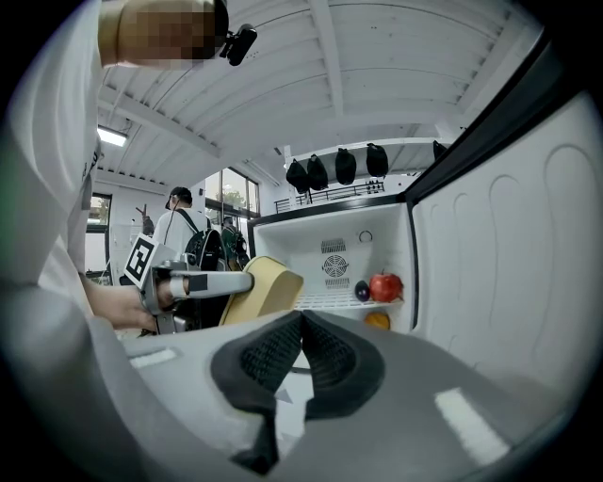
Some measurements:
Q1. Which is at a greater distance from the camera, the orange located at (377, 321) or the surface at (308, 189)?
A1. The surface at (308, 189).

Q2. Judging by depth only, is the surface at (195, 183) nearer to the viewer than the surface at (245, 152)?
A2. No.

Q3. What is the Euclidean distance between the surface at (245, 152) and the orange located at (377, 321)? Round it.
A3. 246cm.

